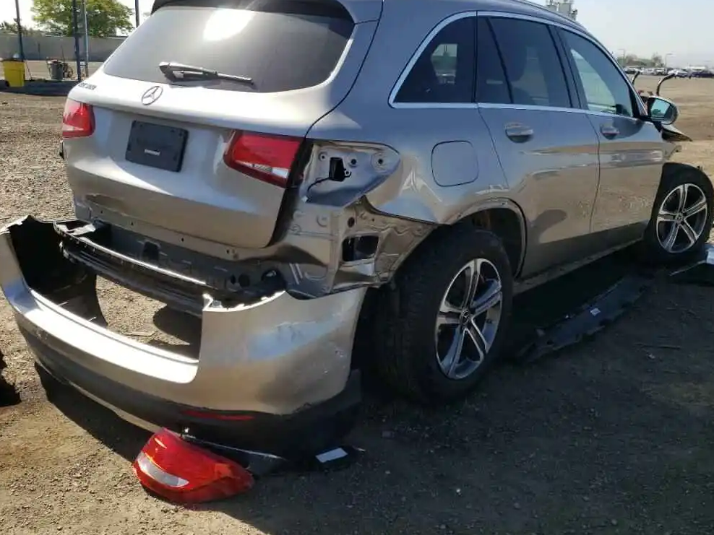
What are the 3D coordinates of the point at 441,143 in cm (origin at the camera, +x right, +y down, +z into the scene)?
(37, -54, 301)

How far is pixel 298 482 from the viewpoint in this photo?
9.42 feet

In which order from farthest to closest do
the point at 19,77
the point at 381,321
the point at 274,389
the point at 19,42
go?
the point at 19,42
the point at 19,77
the point at 381,321
the point at 274,389

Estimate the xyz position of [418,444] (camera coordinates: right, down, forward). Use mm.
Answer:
(281, 812, 3184)

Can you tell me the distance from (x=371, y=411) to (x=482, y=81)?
67.9 inches

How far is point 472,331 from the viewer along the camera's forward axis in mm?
3467

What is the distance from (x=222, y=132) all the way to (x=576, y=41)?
264 cm

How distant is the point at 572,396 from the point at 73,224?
2.71 metres

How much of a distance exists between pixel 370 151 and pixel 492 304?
1.23 meters

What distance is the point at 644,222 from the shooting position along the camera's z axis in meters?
5.07

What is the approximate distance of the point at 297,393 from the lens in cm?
268

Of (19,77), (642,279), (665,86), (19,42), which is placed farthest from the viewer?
(665,86)

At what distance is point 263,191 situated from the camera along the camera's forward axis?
2.60 meters

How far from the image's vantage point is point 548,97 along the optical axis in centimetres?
387

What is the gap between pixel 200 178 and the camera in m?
2.74

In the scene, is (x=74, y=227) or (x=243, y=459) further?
(x=74, y=227)

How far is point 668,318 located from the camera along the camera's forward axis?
4.75m

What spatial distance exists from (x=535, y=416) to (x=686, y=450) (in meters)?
0.70

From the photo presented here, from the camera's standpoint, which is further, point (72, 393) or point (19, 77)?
point (19, 77)

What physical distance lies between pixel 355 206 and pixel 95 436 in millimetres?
1622

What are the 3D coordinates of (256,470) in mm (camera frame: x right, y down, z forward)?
(-400, 814, 2805)

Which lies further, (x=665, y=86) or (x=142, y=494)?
(x=665, y=86)

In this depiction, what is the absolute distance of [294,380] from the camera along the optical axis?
2.65m
